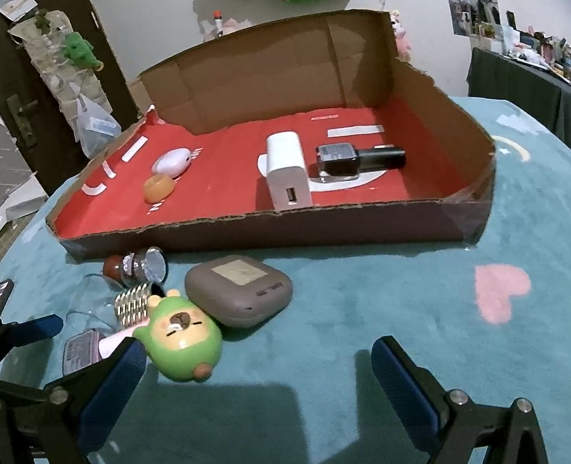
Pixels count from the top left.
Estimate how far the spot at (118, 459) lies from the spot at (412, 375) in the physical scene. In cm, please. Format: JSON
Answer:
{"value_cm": 15.2}
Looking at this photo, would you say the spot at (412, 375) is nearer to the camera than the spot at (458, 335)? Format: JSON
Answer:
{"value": true}
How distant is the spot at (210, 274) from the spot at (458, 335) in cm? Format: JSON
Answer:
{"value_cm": 13.3}
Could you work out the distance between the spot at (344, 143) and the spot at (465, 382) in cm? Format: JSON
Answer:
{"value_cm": 19.8}
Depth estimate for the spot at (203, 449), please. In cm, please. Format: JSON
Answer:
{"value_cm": 9.5}
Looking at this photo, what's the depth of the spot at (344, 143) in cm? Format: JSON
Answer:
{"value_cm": 22.6}
